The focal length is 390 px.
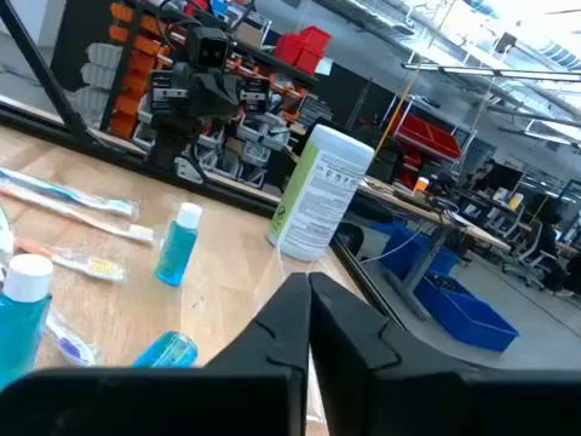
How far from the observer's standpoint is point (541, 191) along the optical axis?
558.7 cm

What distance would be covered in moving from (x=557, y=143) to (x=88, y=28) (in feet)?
19.887

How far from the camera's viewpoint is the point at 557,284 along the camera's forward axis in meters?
5.393

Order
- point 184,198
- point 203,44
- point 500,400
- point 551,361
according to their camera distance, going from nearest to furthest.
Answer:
point 500,400 → point 203,44 → point 184,198 → point 551,361

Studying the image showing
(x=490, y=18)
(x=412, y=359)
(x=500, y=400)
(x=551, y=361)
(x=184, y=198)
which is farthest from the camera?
(x=490, y=18)

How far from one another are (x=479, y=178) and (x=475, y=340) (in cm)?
302.7

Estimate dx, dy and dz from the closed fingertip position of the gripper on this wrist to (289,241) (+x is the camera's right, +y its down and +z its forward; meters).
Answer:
(-0.006, 0.020, 0.539)

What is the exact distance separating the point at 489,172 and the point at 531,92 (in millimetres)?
1263

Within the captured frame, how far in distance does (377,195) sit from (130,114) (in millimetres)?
1614

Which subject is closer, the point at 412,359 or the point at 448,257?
the point at 412,359

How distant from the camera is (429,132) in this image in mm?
5141

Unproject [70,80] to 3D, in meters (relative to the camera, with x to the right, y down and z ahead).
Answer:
(-2.340, -1.460, 4.001)

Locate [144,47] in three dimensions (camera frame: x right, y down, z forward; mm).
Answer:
(-897, -1041, 2338)

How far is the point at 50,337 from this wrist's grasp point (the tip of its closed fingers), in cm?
26.7

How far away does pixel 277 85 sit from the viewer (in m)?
2.239

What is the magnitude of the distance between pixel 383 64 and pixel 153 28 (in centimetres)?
386.0

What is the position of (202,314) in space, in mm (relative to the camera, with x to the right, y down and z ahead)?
(-93, 101, 404)

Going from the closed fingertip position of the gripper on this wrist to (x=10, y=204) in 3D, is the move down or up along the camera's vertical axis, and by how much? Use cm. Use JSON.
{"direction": "up", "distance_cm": 3.5}

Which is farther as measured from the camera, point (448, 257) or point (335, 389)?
point (448, 257)

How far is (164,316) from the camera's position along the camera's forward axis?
1.220 feet

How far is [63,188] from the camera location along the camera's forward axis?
0.502 metres

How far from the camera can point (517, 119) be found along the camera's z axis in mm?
5722

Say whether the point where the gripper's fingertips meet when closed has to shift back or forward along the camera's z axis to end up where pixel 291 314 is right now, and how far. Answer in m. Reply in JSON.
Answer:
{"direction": "back", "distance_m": 0.032}

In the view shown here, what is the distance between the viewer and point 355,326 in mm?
73

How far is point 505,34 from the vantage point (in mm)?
4458

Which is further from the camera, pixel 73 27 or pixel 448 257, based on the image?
pixel 73 27

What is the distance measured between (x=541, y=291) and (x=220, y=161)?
5099mm
